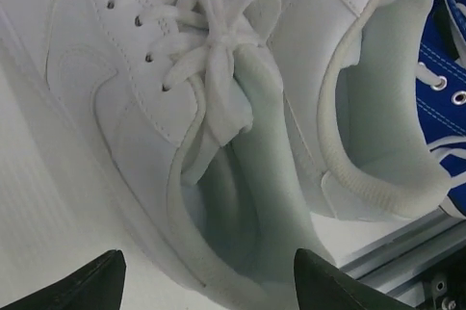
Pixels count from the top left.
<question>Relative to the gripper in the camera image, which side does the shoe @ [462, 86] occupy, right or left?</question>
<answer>right</answer>
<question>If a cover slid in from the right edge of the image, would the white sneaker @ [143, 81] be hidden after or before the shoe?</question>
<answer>after</answer>
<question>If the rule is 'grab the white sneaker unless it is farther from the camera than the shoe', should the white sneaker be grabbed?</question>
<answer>yes</answer>
